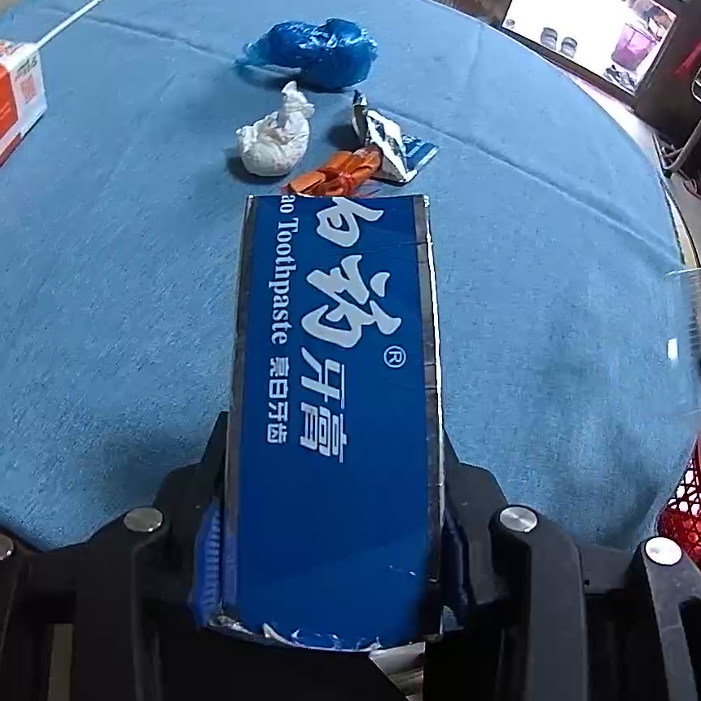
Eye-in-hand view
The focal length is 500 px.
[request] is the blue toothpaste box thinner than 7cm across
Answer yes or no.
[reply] yes
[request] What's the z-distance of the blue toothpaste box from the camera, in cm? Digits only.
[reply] 7.8
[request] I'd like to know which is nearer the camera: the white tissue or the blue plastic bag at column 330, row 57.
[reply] white tissue
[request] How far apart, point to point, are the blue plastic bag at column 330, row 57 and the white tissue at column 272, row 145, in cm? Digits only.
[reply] 14.2
